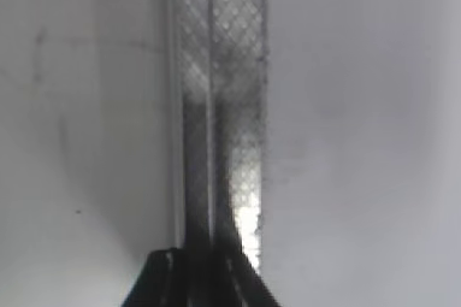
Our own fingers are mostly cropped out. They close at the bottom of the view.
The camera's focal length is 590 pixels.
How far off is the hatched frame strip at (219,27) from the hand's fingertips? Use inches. 2.1 inches
